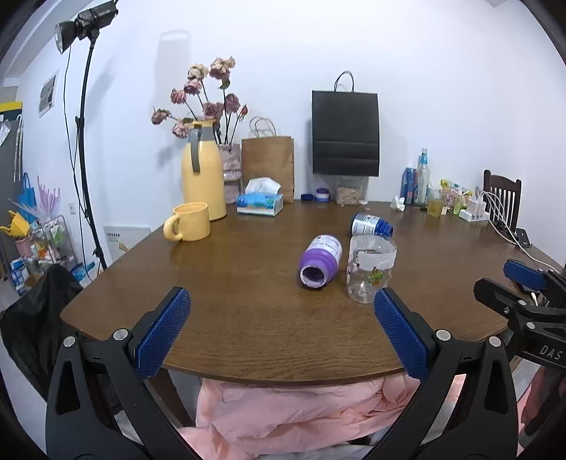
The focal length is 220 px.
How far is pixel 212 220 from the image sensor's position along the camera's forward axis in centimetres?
65.3

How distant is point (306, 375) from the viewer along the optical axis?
192 millimetres

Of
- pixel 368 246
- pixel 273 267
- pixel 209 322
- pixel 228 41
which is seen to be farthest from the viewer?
pixel 228 41

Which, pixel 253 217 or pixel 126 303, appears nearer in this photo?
pixel 126 303

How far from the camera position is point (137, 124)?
0.838m

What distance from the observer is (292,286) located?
349 millimetres

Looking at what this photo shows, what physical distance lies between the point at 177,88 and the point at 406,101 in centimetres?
103.9

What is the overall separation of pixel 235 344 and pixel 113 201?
1.221 metres

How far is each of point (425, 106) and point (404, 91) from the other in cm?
12.6

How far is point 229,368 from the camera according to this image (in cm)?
19.9

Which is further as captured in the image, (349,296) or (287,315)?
(349,296)

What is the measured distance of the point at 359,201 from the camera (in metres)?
0.831

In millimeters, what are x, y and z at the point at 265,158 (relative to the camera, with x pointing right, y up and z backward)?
(-63, 261, -830)

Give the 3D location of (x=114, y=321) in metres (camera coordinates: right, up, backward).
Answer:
(-0.253, -0.147, -0.233)

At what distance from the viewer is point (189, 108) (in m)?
0.797

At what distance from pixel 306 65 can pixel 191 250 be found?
2.713 ft

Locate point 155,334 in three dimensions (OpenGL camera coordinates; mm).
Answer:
(-49, -43, -67)

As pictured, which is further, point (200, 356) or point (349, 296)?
point (349, 296)

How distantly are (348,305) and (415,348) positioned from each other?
10.02 inches

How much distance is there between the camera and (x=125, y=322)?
0.782ft

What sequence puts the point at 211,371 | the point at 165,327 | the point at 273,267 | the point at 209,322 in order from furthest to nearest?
the point at 273,267 > the point at 209,322 > the point at 211,371 > the point at 165,327

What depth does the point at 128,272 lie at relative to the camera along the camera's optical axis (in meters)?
0.363

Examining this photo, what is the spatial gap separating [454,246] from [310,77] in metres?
0.810
